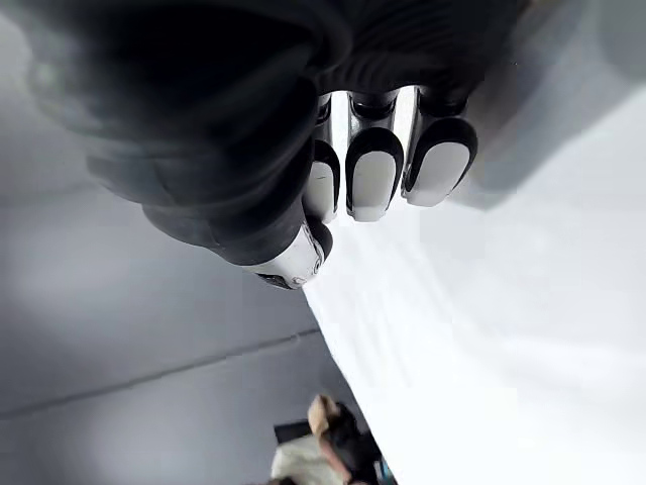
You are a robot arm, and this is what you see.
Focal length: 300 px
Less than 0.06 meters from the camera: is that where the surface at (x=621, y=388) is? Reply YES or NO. NO
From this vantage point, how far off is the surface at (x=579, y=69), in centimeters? About 7.0 centimeters.
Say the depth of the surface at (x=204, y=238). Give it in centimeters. 8.0 centimeters, roughly.
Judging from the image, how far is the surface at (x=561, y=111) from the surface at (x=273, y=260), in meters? It's about 0.091 meters.
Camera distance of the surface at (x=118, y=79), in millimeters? Approximately 42 millimeters.
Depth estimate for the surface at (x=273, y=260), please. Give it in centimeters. It's 10.4 centimeters away.
